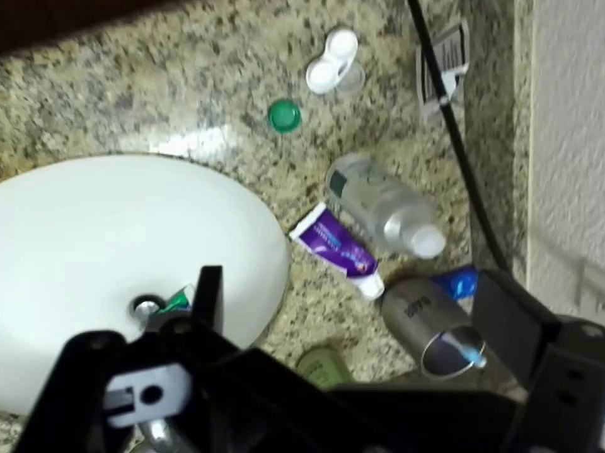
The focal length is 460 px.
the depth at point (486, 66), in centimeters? 49.6 centimeters
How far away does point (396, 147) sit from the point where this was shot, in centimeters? 51.6 centimeters
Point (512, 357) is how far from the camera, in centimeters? 14.2 centimeters
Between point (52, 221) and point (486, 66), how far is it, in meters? 0.470 meters
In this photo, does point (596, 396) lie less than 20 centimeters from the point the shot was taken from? yes
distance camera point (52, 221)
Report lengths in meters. 0.445 meters
